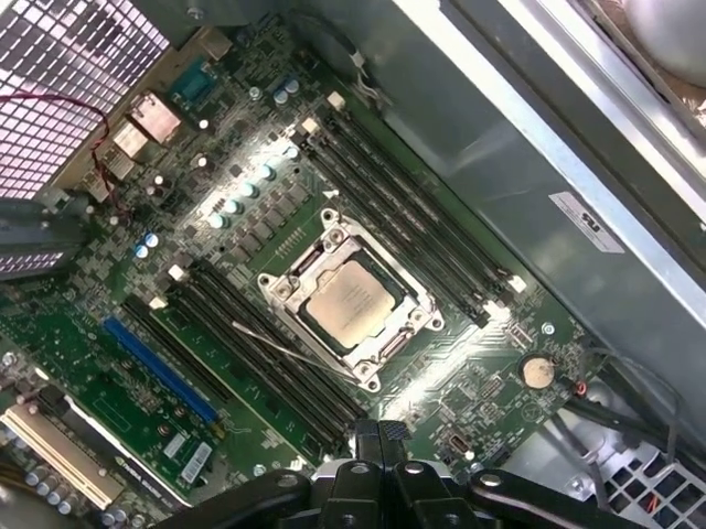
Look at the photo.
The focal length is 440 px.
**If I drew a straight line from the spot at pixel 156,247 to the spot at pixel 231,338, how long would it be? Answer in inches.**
2.9 inches

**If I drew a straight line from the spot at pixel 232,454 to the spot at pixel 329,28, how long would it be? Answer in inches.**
10.1 inches

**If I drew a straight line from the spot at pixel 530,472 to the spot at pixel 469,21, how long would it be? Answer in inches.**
11.5 inches

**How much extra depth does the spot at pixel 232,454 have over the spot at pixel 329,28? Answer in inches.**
Estimated 3.2 inches.

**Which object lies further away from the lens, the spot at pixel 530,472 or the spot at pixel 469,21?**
That's the spot at pixel 530,472.

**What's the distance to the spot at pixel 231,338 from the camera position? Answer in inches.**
Looks like 10.8 inches.

